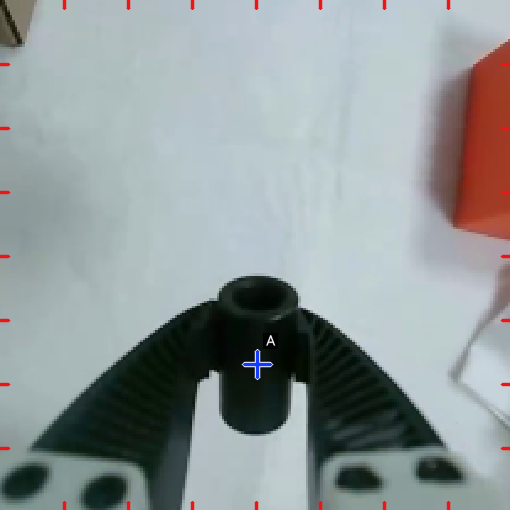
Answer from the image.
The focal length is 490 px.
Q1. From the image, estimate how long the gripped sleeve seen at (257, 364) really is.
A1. I'd put the gripped sleeve seen at (257, 364) at 43 millimetres.

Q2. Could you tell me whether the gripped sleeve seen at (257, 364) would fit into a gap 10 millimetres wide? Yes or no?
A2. No

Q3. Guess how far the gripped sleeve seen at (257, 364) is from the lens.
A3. 121 millimetres, roughly.

